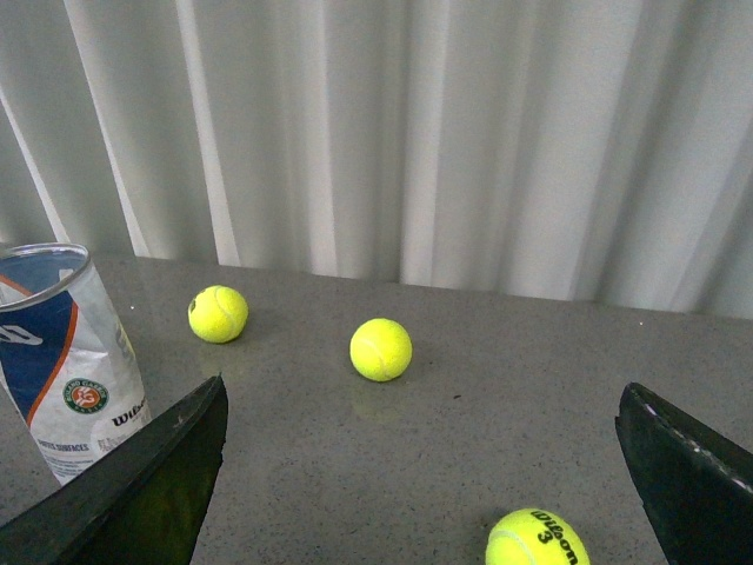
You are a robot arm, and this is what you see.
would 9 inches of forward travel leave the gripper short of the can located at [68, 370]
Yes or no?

No.

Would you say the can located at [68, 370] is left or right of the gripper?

Left.

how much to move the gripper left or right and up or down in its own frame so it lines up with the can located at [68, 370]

8.0 inches left; 4.8 inches down.

